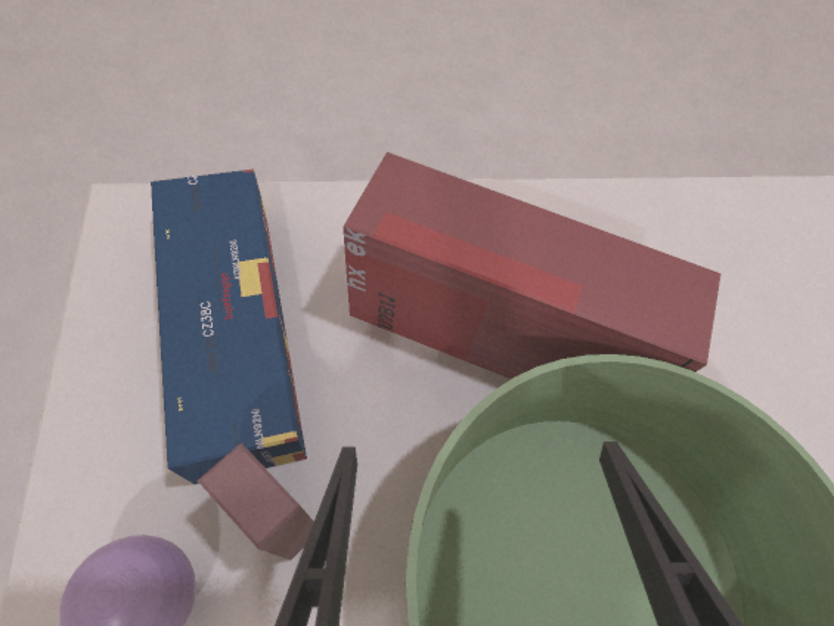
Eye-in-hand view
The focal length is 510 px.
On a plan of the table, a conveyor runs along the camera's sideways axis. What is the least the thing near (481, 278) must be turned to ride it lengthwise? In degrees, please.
22

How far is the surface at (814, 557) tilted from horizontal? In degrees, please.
86

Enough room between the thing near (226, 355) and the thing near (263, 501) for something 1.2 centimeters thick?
No.

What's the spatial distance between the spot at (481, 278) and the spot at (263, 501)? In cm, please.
8.1

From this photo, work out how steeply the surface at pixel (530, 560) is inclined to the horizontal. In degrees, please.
0

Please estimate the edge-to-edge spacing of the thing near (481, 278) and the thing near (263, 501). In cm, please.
6.6

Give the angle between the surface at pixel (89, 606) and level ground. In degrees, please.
13

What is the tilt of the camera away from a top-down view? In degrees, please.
29

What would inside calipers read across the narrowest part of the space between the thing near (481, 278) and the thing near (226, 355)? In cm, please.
2.4

